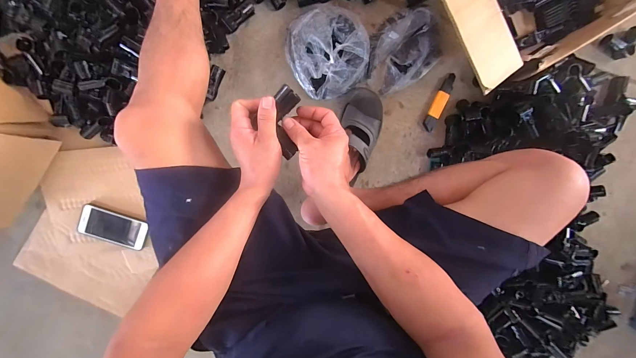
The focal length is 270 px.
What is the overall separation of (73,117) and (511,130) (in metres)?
1.027

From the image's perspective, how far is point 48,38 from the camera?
0.558 meters

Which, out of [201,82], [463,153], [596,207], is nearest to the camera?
[201,82]

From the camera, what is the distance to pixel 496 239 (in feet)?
1.342

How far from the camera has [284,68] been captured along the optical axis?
693 mm

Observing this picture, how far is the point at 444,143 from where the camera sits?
72.5cm

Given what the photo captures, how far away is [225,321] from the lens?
0.408 m

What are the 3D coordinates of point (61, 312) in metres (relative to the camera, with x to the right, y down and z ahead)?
(-0.686, 0.357, 0.724)

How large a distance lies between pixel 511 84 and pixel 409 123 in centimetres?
25.5

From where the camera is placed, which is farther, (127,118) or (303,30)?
(303,30)

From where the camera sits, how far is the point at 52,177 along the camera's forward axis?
64.4cm

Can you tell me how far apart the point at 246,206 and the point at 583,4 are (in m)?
0.954

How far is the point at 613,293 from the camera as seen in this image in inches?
35.22

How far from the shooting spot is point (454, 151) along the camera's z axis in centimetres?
70.9

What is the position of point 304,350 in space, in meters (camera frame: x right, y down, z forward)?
(-0.016, 0.197, 0.311)

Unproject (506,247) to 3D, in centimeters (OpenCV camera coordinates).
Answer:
(28.2, 10.2, 40.5)

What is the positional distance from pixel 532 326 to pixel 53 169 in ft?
4.186

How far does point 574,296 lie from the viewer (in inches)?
30.68

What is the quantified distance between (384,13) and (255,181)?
58.8 cm

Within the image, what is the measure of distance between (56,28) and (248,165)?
56.3cm

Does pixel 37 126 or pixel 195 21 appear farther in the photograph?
pixel 37 126

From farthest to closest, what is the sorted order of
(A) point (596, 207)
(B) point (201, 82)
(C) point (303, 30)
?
(A) point (596, 207), (C) point (303, 30), (B) point (201, 82)

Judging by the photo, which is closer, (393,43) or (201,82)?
(201,82)
